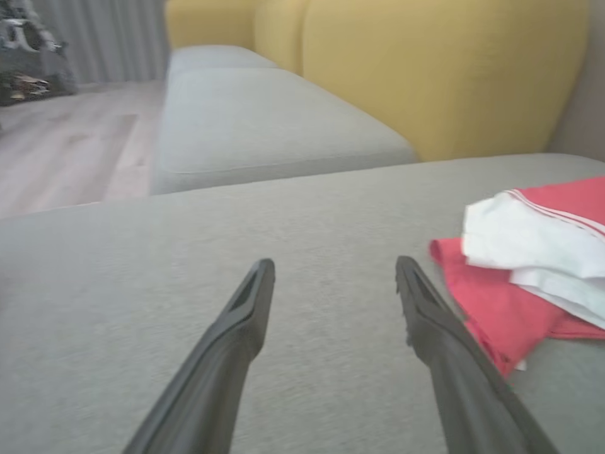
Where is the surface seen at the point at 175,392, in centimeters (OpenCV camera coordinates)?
(-2.5, 3.3, 6.2)

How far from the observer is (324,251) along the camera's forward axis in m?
0.28

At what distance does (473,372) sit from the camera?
61mm

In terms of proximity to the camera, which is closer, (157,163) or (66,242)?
(66,242)

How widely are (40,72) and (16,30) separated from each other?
1.017 feet

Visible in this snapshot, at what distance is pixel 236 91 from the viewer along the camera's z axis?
3.118 ft

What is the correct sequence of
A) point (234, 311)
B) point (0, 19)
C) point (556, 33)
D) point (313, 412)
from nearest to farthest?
point (234, 311), point (313, 412), point (556, 33), point (0, 19)

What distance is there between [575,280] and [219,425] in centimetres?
26.2

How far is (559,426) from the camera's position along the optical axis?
0.516ft

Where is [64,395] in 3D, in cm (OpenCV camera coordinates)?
(-14.0, 10.0, 18.4)

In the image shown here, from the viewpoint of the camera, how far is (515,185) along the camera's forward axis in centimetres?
39.5

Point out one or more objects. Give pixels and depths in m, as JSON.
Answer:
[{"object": "garment", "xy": [560, 253], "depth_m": 0.217}]

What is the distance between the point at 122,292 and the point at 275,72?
49.33 inches

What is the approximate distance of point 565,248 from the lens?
0.22 meters

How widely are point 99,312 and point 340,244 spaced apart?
19.9 cm

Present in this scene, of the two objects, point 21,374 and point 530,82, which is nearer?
point 21,374

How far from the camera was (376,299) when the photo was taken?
232 mm

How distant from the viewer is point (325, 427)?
164mm
